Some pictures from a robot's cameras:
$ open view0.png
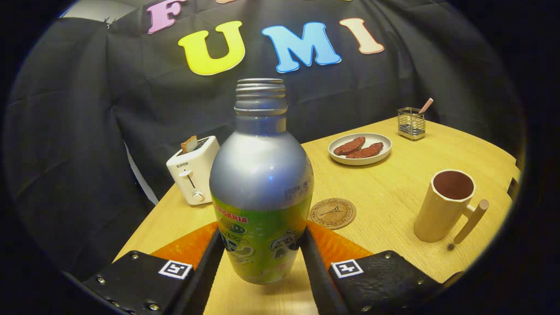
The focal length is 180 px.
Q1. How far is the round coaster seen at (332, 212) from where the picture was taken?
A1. ~0.306m.

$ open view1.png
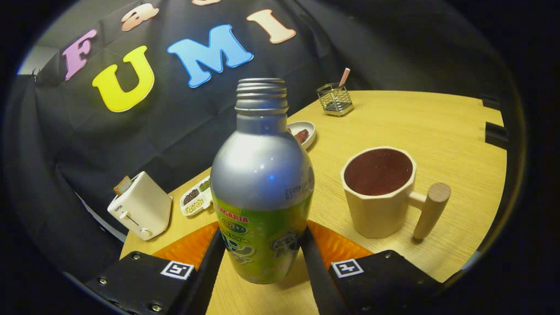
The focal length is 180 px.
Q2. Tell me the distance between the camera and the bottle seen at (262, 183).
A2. ~0.084m.

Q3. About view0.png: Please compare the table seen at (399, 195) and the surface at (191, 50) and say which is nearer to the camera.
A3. The table seen at (399, 195).

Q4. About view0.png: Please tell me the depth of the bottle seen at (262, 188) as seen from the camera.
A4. ~0.085m.

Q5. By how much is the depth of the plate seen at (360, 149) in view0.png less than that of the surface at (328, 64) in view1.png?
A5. 0.328m.

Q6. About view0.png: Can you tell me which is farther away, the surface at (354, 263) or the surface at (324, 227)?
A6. The surface at (324, 227).

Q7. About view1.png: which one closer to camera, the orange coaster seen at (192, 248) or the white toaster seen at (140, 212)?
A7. The orange coaster.

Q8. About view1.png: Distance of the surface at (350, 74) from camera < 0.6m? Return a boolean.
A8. False

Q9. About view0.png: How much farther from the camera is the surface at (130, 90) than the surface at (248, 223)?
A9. ~0.476m.

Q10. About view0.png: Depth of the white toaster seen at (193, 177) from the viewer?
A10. ~0.388m.

